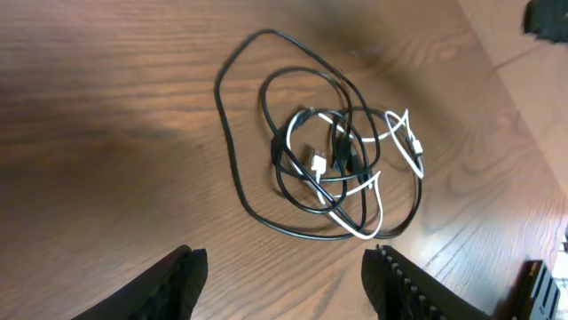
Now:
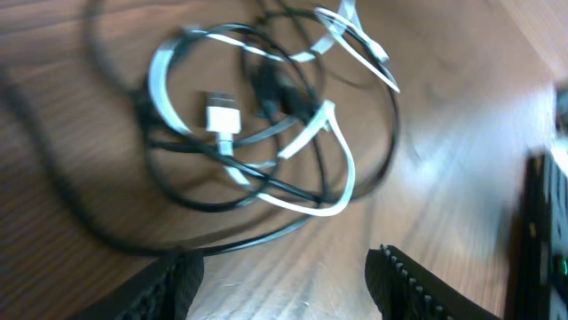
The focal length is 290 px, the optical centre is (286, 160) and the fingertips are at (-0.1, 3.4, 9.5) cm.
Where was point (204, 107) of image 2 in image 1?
[307, 154]
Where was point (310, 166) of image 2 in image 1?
[357, 207]
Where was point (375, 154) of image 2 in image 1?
[398, 215]
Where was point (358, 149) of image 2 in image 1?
[386, 208]
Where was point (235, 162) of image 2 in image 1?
[320, 188]
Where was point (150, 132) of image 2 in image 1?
[278, 159]
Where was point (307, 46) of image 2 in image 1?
[372, 133]
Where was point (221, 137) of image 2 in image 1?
[317, 174]
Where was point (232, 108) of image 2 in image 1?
[323, 158]
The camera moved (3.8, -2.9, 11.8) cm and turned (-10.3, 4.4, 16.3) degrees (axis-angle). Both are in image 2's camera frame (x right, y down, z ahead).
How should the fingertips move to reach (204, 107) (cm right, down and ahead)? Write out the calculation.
In image 1: (307, 154)
Lens distortion: small
With the camera's turn undone = (307, 154) rotated by (10.3, -4.4, -16.3) degrees = (275, 99)
Shift in x = 275 - 204 = 71 px
Pixels from centre = 275 - 286 = -11 px
Depth = (focal length * move right - pixels from centre * move ahead) / shift = (290 * 3.8 - (-11) * 11.8) / 71 = (1102 - (-129.8)) / 71 = 1231.8 / 71 = 17.3 cm
Right of the camera = (x - centre x) * depth / focal length = (204 - 286) * 17.3 / 290 = -4.9 cm
Down from the camera = (y - centre y) * depth / focal length = (107 - 160) * 17.3 / 290 = -3.2 cm
From the fingertips = (right, down, depth) - fingertips = (-4.9, -3.2, 17.3) - (-0.1, 3.4, 9.5) = (-4.8, -6.6, 7.8) cm
Between the fingers? no
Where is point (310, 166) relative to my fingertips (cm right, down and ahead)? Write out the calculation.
In image 1: (357, 207)
Lens distortion: small
With the camera's turn undone = (357, 207) rotated by (10.3, -4.4, -16.3) degrees = (336, 137)
Shift in y = 137 - 166 = -29 px
Pixels from centre = 137 - 160 = -23 px
Depth = (focal length * move down - pixels from centre * move ahead) / shift = (290 * (-2.9) - (-23) * 11.8) / (-29) = (-841 - (-271.4)) / (-29) = -569.6 / (-29) = 19.6 cm
Right of the camera = (x - centre x) * depth / focal length = (310 - 286) * 19.6 / 290 = 1.6 cm
Down from the camera = (y - centre y) * depth / focal length = (166 - 160) * 19.6 / 290 = 0.4 cm
From the fingertips = (right, down, depth) - fingertips = (1.6, 0.4, 19.6) - (-0.1, 3.4, 9.5) = (1.7, -3.0, 10.1) cm
Between the fingers? no
